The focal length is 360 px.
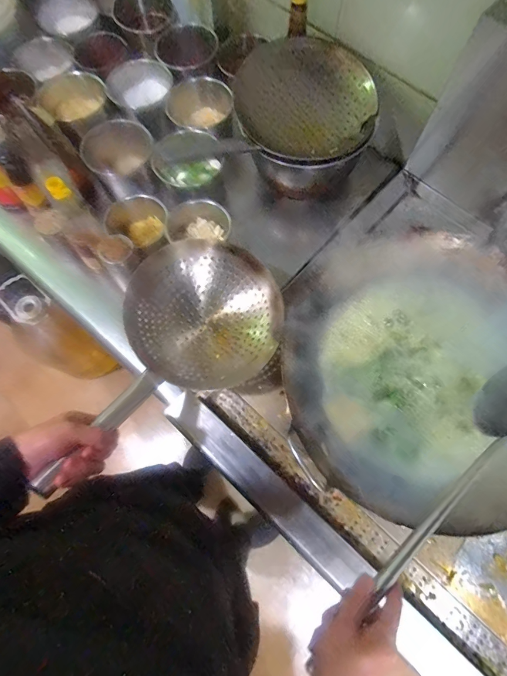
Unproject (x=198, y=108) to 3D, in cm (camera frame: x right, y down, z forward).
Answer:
(-13.6, -56.2, 89.2)

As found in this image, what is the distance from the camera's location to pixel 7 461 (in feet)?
1.39

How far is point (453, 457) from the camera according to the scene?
0.55 m

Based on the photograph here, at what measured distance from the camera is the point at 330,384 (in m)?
0.60

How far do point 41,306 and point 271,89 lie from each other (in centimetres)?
84.3

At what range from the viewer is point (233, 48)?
0.89m

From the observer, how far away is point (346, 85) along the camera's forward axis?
762 millimetres

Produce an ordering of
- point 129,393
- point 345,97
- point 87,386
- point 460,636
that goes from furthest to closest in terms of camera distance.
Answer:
point 87,386, point 345,97, point 460,636, point 129,393

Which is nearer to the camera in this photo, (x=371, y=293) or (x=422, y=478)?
(x=422, y=478)

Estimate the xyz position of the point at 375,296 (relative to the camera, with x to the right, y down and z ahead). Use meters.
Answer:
(0.212, -0.072, 0.622)

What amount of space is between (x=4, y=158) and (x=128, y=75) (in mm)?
383

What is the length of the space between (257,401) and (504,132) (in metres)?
0.77

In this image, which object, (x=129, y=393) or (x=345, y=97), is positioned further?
(x=345, y=97)

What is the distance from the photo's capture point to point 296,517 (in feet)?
2.04

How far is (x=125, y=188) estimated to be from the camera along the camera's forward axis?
0.82 meters

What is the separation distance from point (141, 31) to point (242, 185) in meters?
0.49

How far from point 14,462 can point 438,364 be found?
2.076 feet

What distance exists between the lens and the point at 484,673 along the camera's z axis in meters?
0.57

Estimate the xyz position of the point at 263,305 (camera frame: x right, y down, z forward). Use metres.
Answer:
(0.020, -0.060, 0.675)

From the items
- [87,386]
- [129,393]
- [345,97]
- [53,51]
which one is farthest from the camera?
[87,386]

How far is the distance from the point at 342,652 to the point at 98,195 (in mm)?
912

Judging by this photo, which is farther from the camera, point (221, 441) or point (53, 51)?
point (53, 51)

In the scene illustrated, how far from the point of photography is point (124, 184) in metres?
0.81
